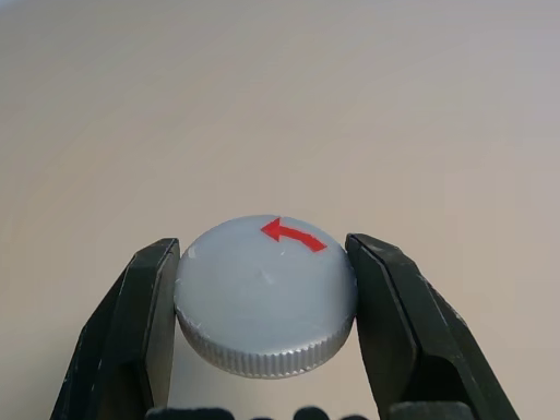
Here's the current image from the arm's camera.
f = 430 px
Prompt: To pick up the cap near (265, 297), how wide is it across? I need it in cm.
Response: approximately 5 centimetres

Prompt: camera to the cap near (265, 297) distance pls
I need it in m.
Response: approximately 0.11 metres

